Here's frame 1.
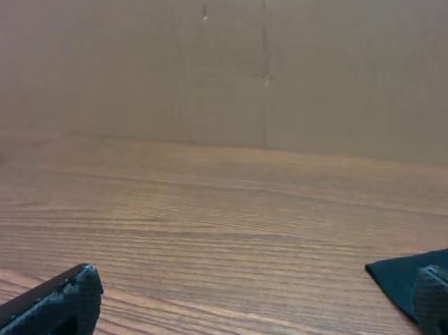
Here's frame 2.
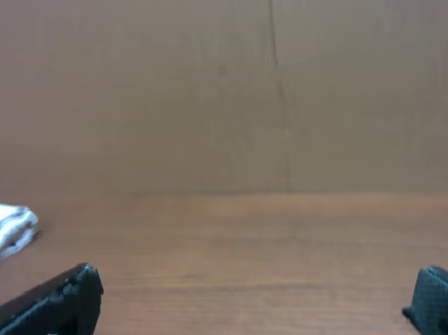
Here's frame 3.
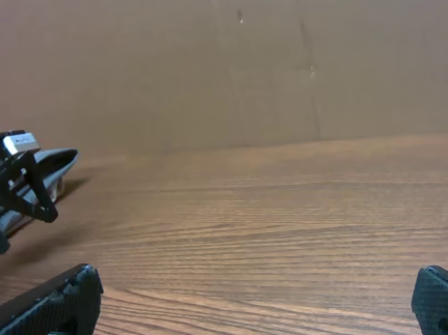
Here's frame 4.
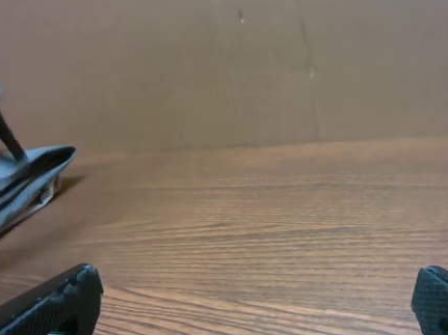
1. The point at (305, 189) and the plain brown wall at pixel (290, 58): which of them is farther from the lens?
The plain brown wall at pixel (290, 58)
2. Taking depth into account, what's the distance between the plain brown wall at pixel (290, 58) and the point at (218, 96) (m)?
About 0.16 meters
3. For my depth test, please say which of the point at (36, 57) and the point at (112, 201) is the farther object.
The point at (36, 57)
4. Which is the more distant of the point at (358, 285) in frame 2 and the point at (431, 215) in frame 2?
The point at (431, 215) in frame 2
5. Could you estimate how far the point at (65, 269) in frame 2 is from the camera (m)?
About 0.54 meters
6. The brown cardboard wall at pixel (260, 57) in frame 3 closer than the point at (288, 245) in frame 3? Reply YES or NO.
NO
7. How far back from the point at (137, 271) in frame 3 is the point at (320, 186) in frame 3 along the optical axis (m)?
About 0.06 meters
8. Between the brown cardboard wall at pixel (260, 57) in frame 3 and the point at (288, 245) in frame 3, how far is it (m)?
About 0.34 meters
